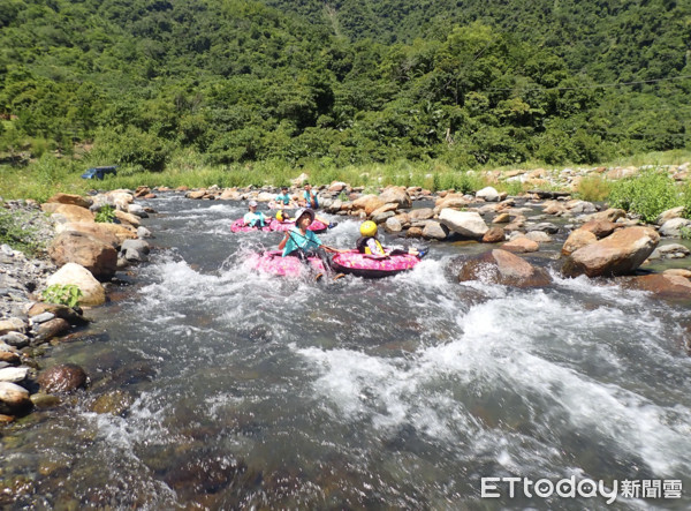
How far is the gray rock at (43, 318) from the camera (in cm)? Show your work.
Edge pixels: (29, 322), (54, 314)
Real size ≈ 33.0 cm
Size in the image = √((54 - 29)² + (322 - 314)²) = 26 px
Focal length ≈ 400 px
Distance from the camera = focal length × real size / size in the image = 400 × 33.0 / 26 = 507.7 cm
